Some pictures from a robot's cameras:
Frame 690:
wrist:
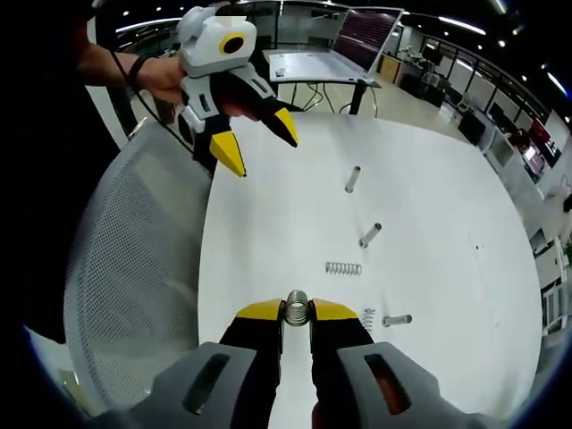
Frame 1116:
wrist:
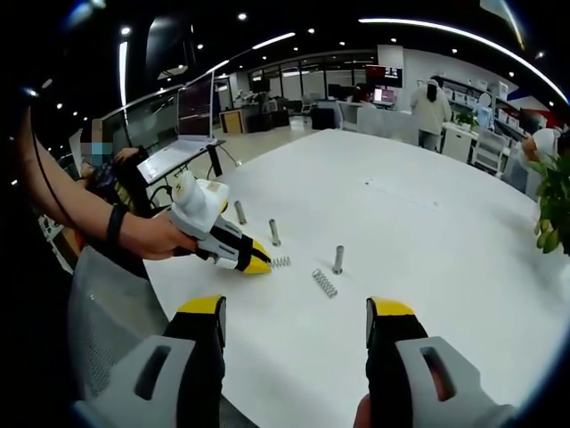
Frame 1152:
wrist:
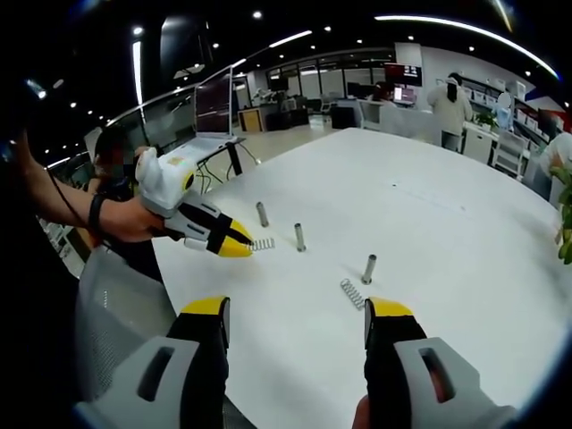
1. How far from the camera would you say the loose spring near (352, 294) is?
25.8 centimetres
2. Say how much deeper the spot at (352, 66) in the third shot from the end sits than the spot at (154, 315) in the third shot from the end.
19.0 centimetres
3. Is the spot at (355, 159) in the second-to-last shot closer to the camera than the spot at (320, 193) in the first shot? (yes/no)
No
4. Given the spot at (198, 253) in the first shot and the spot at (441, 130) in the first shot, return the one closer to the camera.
The spot at (198, 253) in the first shot
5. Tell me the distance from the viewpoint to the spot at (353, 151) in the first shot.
41.7 centimetres
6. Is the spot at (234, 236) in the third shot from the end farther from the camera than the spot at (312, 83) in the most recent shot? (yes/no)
No
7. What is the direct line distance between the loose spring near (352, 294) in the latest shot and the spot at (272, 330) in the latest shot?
12.8 centimetres
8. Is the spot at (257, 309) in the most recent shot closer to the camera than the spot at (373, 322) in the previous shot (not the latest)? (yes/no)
No
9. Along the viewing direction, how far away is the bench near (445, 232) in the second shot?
33.4 centimetres
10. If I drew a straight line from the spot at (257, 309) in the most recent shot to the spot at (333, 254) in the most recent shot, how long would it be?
16.2 centimetres
